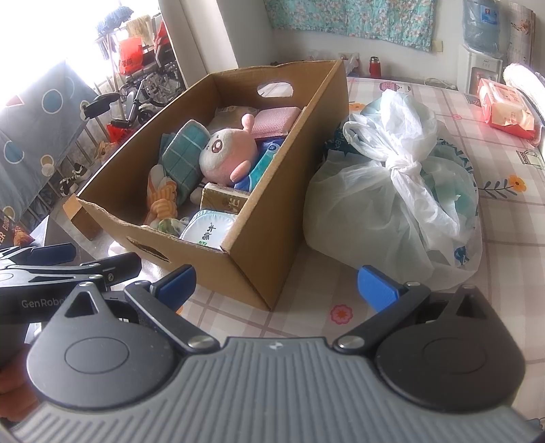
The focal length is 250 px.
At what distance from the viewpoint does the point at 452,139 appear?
0.840ft

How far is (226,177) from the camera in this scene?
0.34 m

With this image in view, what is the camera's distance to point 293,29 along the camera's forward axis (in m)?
1.59

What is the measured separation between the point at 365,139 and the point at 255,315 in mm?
214

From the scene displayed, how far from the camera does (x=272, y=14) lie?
1554mm

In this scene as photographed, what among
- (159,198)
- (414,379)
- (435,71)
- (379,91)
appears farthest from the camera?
(435,71)

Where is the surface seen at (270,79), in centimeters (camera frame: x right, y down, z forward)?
(-1.1, -24.7, 45.6)

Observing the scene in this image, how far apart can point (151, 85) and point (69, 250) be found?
5.832 ft

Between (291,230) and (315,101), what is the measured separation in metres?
0.15

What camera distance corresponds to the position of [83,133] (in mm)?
1791

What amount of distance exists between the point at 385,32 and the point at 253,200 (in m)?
1.83

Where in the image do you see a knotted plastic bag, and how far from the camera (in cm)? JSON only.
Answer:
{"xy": [401, 191], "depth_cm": 20.2}

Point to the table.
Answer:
[504, 224]

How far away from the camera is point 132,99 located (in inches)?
58.08

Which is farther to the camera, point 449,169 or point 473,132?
point 473,132

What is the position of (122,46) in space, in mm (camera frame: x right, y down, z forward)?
(-1230, -1285, 1476)

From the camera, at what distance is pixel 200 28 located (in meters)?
1.31

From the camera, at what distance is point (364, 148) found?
243mm

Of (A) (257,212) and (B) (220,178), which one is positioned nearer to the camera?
(A) (257,212)
